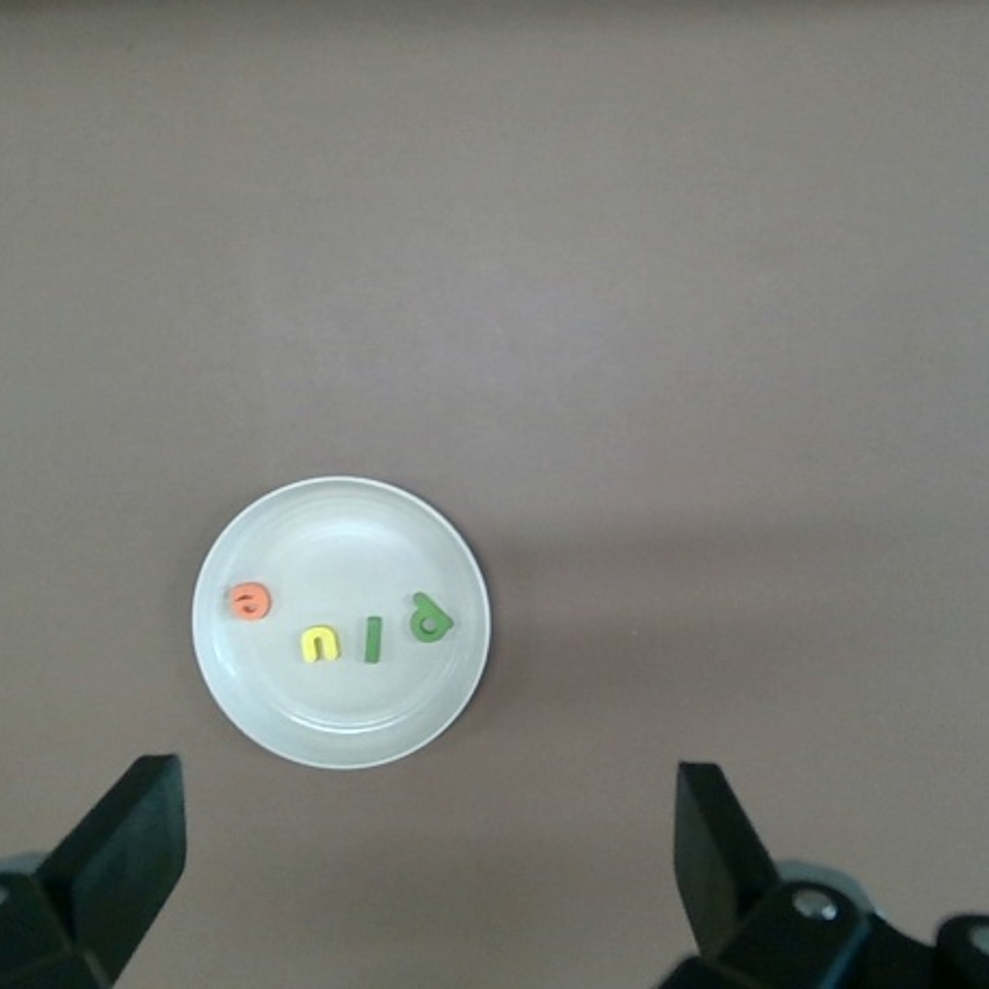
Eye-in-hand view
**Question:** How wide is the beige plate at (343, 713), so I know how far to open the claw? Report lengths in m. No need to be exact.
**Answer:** 0.20

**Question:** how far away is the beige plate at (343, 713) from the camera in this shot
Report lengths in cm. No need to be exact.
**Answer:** 58

